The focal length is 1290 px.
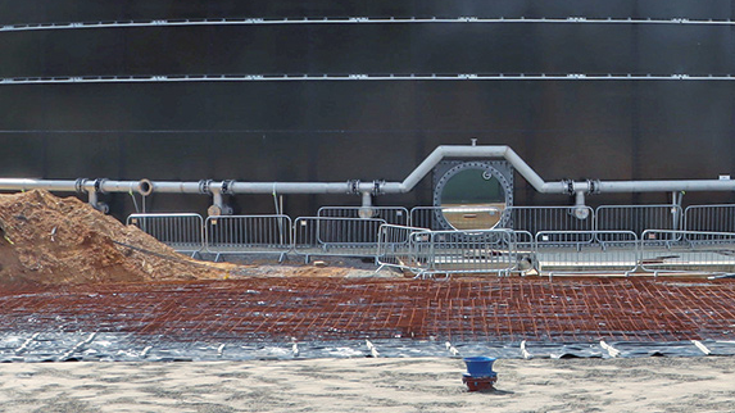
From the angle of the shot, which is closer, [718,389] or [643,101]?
[718,389]

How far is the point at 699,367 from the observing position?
1521 centimetres

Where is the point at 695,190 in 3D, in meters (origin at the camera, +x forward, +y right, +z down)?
(30.57, 7.92, -0.38)

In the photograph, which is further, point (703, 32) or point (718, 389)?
point (703, 32)

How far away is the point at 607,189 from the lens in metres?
30.1

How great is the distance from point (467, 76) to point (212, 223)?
713cm

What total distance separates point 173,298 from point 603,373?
8470 millimetres

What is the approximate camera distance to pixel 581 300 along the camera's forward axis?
2044 cm

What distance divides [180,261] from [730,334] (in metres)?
13.4

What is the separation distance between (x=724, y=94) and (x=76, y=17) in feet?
53.4

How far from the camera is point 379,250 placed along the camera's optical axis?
27.9 m

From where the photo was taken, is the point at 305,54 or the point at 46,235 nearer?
the point at 46,235

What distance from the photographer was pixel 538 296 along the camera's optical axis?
20.9m

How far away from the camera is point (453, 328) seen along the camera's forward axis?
58.6 ft

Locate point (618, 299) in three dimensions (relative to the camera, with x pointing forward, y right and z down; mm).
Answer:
(20516, 4042, 1499)

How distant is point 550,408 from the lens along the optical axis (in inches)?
521

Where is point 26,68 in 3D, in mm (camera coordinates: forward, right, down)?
(33854, -8764, -3573)

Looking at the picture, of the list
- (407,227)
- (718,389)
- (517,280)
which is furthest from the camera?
(407,227)

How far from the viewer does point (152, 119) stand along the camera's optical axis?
3210cm

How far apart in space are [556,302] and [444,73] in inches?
438

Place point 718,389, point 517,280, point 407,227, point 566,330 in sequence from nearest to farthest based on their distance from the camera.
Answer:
point 718,389, point 566,330, point 517,280, point 407,227

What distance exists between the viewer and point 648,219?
100 ft

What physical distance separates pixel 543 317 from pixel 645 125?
13072 mm
